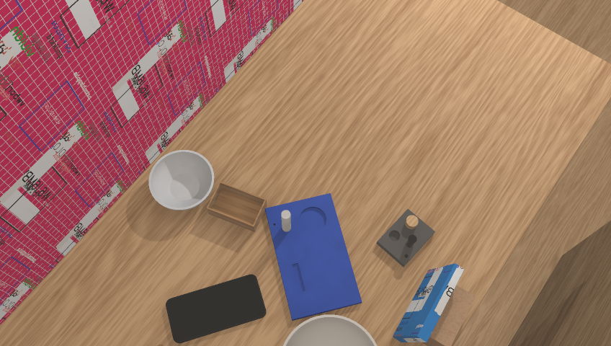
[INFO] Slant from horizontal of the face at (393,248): 0 degrees
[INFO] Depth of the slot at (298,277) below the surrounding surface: 0.4 cm
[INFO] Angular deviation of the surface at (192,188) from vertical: 90 degrees
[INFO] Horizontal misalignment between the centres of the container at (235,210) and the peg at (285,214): 9.6 cm
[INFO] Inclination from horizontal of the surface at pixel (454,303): 0 degrees
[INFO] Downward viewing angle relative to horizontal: 66 degrees
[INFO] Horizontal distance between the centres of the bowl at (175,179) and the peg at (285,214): 20.6 cm
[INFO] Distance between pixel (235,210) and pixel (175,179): 13.0 cm
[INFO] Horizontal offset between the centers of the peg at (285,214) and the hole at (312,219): 5.0 cm
